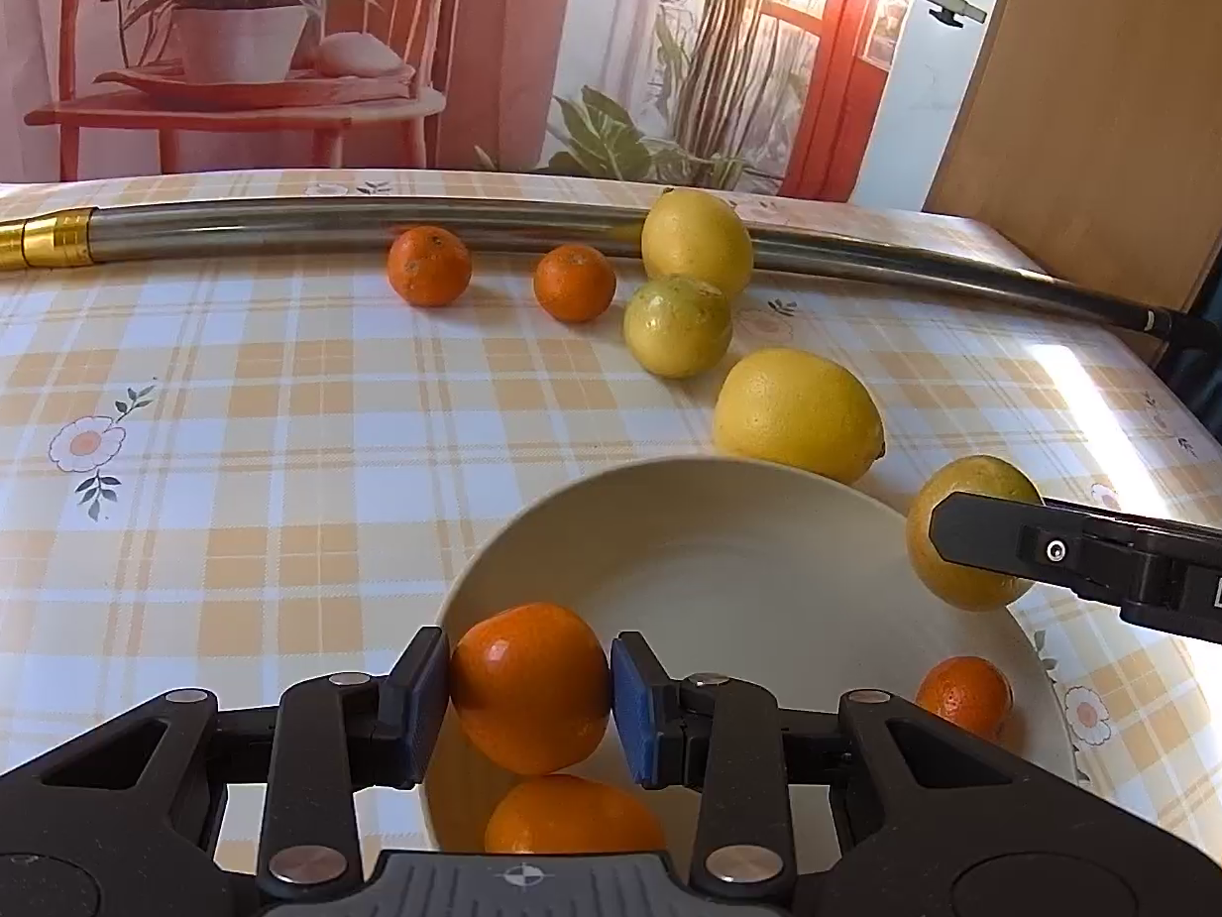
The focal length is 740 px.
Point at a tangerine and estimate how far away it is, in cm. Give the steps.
Location: (426, 267)
Edge pixels: (388, 266), (471, 266)
Size in pixels = 471 - 388 = 83 px
Physical size ≈ 3.7 cm
Depth = focal length * physical size / size in pixels = 740 * 3.7 / 83 = 33.0 cm
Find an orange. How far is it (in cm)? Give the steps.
Location: (530, 678)
Edge pixels: (460, 719), (604, 660)
Size in pixels = sqrt((604 - 460)^2 + (719 - 660)^2) = 156 px
Physical size ≈ 3.0 cm
Depth = focal length * physical size / size in pixels = 740 * 3.0 / 156 = 14.2 cm
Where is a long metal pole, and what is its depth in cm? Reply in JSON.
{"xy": [217, 227], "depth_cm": 33.1}
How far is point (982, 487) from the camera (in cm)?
17.8
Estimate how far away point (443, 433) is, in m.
0.272
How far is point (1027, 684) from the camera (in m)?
0.191
